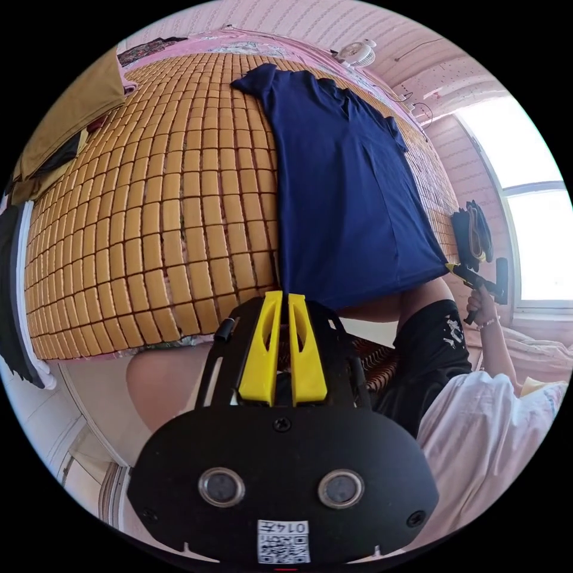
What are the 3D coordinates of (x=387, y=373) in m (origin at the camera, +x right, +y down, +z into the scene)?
(0.203, 0.164, 0.287)

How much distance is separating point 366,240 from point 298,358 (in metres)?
0.22

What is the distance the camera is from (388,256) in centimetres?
25.5

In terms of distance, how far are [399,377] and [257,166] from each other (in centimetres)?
43.5

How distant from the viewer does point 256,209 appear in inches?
6.82

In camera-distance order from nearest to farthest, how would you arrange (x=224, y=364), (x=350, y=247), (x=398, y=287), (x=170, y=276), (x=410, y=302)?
(x=224, y=364)
(x=170, y=276)
(x=350, y=247)
(x=398, y=287)
(x=410, y=302)

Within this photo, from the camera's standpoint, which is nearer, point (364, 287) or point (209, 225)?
point (209, 225)

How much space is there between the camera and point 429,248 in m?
0.33

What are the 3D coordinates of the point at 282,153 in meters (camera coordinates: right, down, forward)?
(-0.007, -0.188, 0.182)

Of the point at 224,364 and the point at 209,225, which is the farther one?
the point at 209,225

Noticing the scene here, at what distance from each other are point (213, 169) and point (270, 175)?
2.72 inches

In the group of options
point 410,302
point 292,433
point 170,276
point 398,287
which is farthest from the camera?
point 410,302

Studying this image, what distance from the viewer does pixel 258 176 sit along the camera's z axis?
0.17 m

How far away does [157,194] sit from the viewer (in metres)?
0.13

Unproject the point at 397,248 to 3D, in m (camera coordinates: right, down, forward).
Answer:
(0.202, -0.081, 0.267)

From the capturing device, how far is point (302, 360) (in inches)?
2.94

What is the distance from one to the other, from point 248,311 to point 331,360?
56mm

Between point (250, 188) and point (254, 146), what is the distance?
2.85 inches

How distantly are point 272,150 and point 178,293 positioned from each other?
8.46 inches

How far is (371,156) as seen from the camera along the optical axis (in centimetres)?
25.4

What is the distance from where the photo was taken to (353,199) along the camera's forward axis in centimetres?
22.6

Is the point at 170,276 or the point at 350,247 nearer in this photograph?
the point at 170,276

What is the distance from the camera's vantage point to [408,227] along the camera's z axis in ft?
0.95
